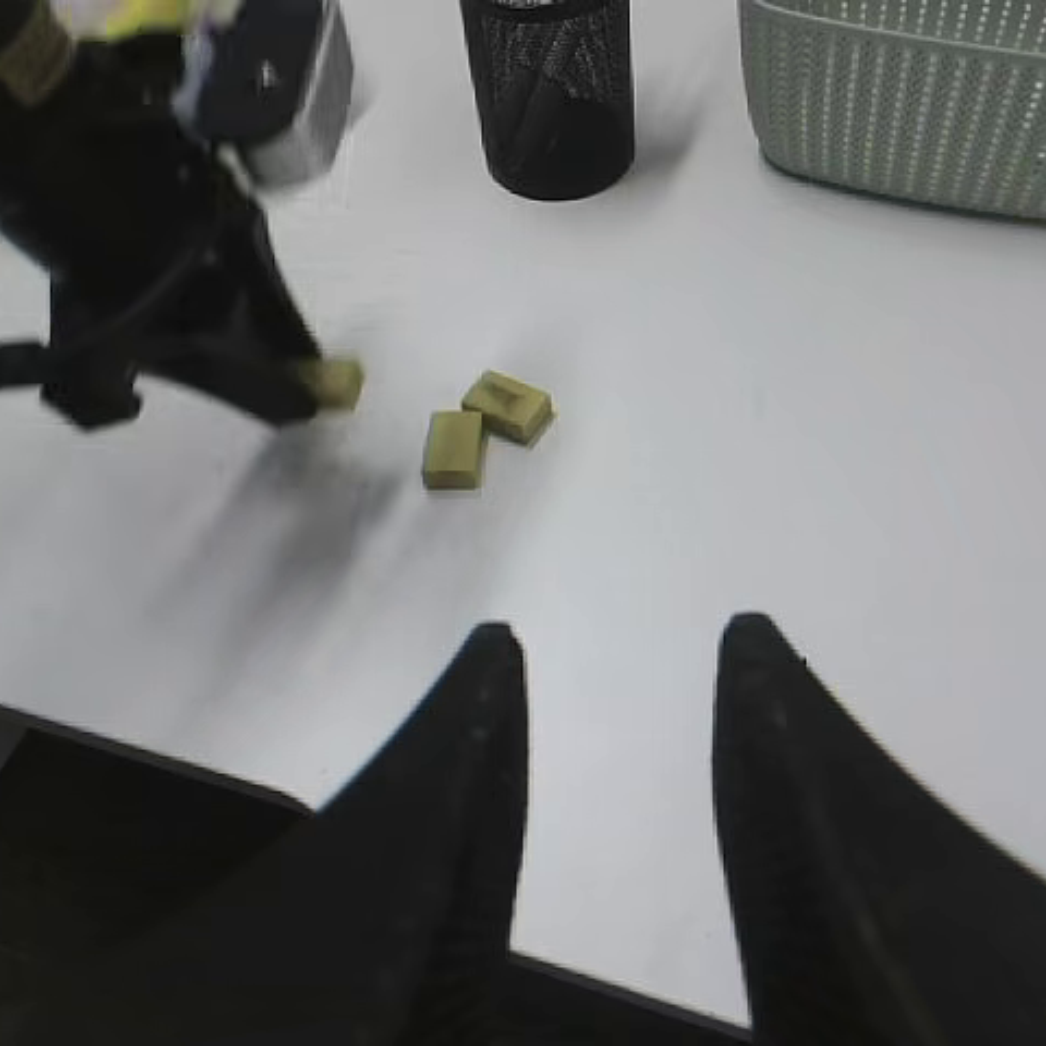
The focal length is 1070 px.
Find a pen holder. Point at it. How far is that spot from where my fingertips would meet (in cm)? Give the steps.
Where the fingertips would meet: at (624, 707), depth ≈ 12.1 cm
Pen holder: at (554, 99), depth ≈ 47.0 cm
Forward = object depth - fingertip depth = 47.0 - 12.1 = 34.9 cm
Right of the fingertips ≈ -3.4 cm
Down from the fingertips ≈ -19.4 cm
Total distance = sqrt(forward^2 + right^2 + down^2) = sqrt(34.9^2 + (-3.4)^2 + (-19.4)^2) = 40.1 cm
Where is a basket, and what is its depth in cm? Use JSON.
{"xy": [957, 112], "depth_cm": 43.9}
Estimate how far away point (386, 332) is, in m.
0.46
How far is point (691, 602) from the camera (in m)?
0.37
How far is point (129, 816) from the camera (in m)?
1.11
